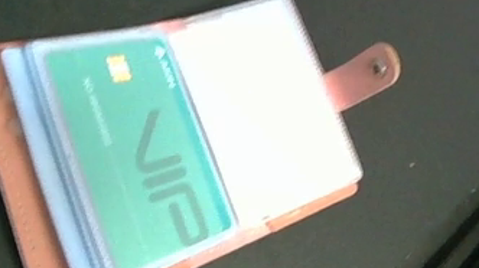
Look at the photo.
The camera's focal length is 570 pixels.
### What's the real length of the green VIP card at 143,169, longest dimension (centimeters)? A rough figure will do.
9 cm

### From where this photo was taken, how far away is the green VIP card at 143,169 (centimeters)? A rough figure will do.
21 cm

